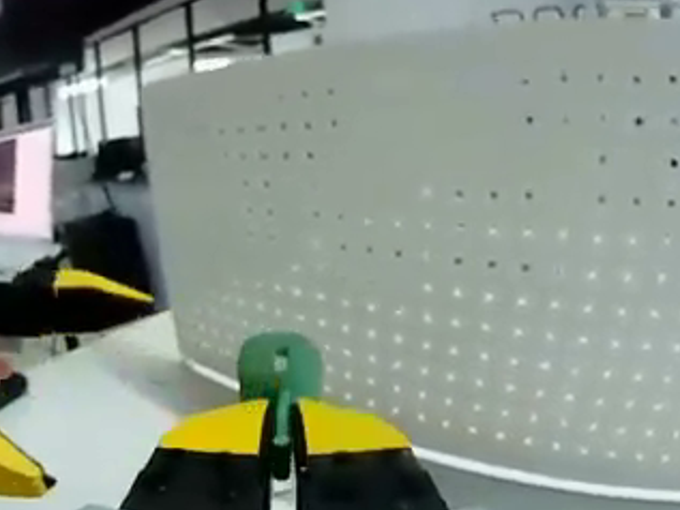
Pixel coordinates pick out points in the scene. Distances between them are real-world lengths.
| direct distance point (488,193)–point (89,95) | 6016 millimetres. |
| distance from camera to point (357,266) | 385 millimetres. |
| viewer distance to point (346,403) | 440 millimetres. |
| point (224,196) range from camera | 446 millimetres. |
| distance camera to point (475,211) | 315 millimetres. |
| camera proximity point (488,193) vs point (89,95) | Point (488,193). |
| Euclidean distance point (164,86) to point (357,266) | 289 millimetres. |
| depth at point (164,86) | 446 millimetres. |
